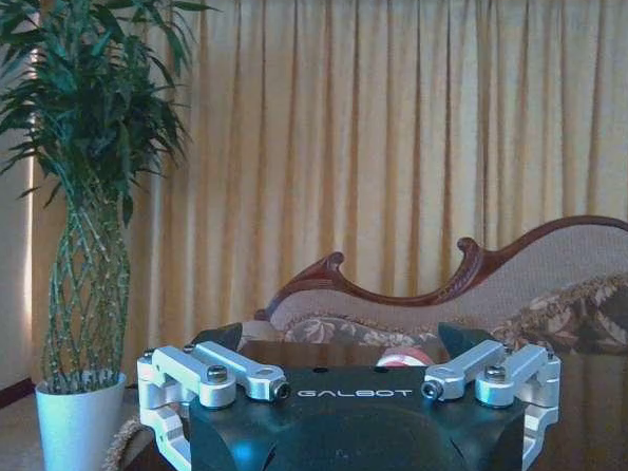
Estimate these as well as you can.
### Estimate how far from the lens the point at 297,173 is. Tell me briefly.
In this image, the depth of the point at 297,173 is roughly 2.34 m.

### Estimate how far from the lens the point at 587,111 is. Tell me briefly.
In this image, the depth of the point at 587,111 is roughly 2.24 m.

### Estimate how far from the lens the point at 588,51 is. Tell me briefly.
In this image, the depth of the point at 588,51 is roughly 2.24 m.

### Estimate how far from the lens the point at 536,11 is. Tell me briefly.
In this image, the depth of the point at 536,11 is roughly 2.27 m.

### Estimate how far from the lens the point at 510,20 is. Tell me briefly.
In this image, the depth of the point at 510,20 is roughly 2.27 m.

